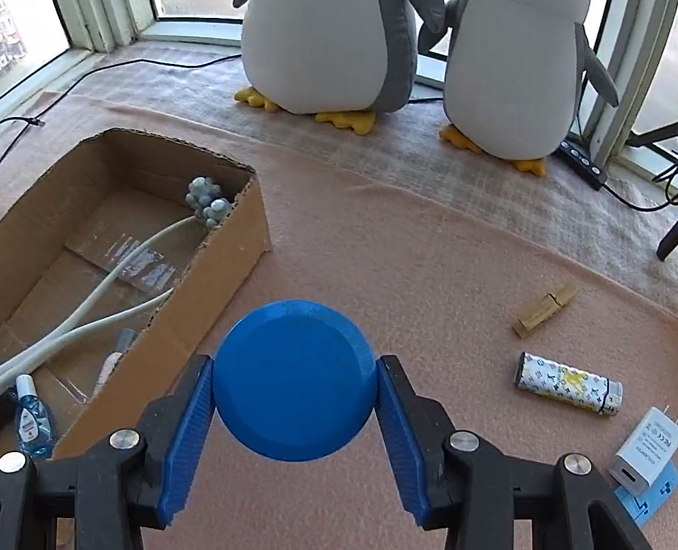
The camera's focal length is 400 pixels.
Q: Where along the depth axis is the spot at (499,242), counting from the camera? Round it. Reply in plain English.
A: 28 centimetres.
Q: What's the length of the vector from the box at (226,259) to the spot at (299,394)? Round it. Reply in plain English.
A: I'd say 13 centimetres.
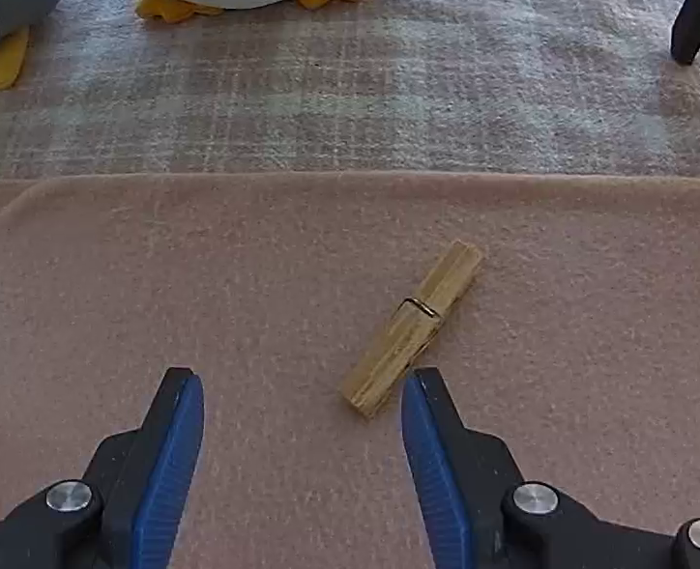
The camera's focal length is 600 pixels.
Q: Where along the depth axis is the wooden clothespin at (409,327), counting from the camera? Round it. Reply in plain English.
A: 17 centimetres.
Q: What's the length of the vector from the wooden clothespin at (409,327) to the spot at (247,490)? Round it. Reply in plain English.
A: I'd say 7 centimetres.
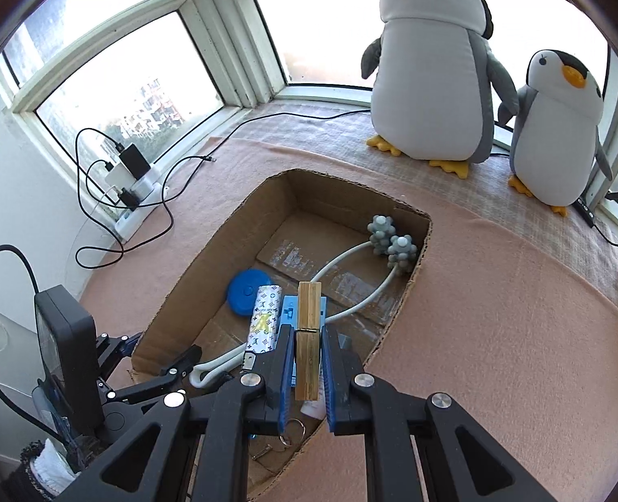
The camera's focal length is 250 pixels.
Q: Where along the depth axis is the spot at (496,183), counting from the camera? Round it. Reply in plain English.
A: 26 centimetres.
Q: What's the length of the vector from the spot at (420,128) to the wooden clothespin at (308,336)? Round it. Reply in plain English.
A: I'd say 28 centimetres.
